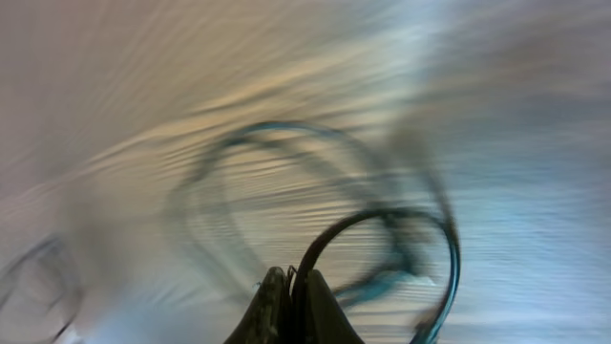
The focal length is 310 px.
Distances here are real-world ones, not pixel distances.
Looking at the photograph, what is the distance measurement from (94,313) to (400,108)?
2.389 feet

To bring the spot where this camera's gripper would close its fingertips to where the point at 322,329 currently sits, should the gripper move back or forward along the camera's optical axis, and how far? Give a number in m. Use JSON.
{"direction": "back", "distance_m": 0.036}

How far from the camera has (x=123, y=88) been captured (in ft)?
0.860

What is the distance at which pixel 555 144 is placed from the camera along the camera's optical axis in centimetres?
12.8

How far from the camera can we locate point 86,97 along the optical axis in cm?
29.9

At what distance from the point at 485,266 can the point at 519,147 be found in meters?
0.069

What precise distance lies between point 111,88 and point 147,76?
0.186 feet

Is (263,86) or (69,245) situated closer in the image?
(263,86)

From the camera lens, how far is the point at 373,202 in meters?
0.184

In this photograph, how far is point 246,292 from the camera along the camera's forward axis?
0.297m

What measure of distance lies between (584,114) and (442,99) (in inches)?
2.05

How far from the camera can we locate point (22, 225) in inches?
24.44

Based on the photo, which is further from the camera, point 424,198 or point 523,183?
point 424,198

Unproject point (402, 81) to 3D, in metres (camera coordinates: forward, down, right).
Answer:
(0.148, -0.043, 0.048)

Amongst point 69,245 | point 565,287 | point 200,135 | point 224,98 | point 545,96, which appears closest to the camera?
point 545,96

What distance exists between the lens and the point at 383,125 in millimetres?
162

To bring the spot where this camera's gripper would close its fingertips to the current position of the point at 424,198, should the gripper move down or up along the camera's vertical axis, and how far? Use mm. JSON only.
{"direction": "up", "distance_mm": 20}

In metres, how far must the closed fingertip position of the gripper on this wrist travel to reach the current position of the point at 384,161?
0.096

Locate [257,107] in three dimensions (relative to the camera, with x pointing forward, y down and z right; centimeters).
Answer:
(19.9, -4.0, -2.9)

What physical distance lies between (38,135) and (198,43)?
0.334 meters

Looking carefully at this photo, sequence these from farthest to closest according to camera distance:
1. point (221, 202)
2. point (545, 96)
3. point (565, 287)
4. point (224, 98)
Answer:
point (221, 202)
point (224, 98)
point (565, 287)
point (545, 96)

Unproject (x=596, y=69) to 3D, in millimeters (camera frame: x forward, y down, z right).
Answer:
(113, -37, 108)

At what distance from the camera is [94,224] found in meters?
0.423

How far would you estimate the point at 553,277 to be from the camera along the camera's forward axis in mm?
150

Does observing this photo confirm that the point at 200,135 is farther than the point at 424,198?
Yes

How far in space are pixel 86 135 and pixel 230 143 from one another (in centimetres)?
21.0

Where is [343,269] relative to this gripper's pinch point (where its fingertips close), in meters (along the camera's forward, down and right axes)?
(0.125, 0.036, 0.029)
